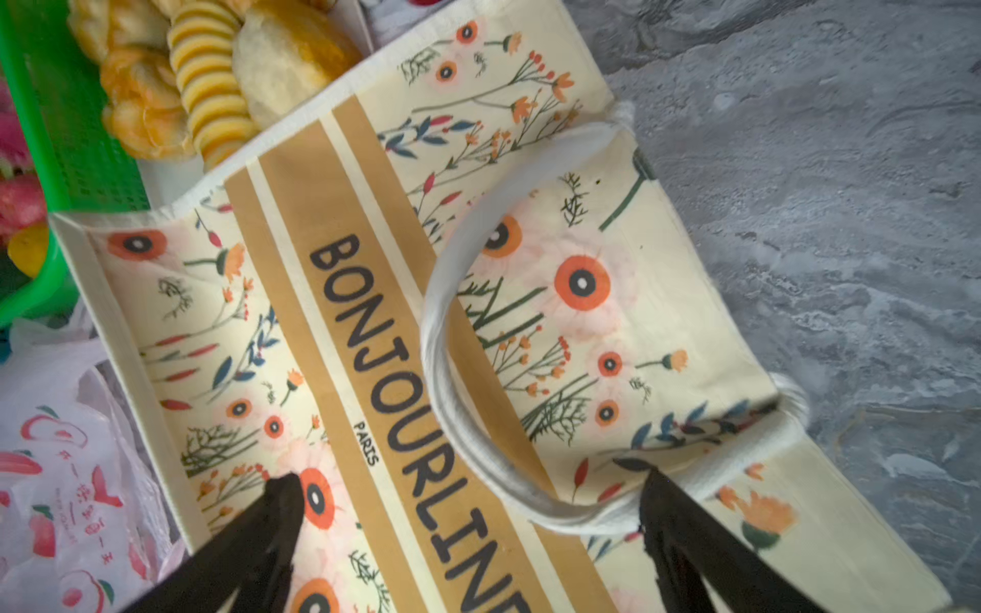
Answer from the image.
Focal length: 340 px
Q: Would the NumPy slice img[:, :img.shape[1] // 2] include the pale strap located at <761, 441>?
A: No.
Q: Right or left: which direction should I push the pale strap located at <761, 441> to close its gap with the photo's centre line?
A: Left.
